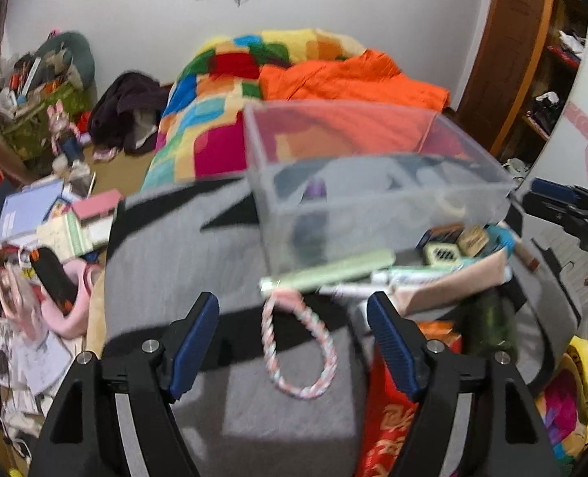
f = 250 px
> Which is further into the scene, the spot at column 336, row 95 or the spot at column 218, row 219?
spot at column 336, row 95
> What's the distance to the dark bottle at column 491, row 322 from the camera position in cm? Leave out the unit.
12.3
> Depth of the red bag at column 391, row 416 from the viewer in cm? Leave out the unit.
11.2
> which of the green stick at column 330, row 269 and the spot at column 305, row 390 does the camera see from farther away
green stick at column 330, row 269
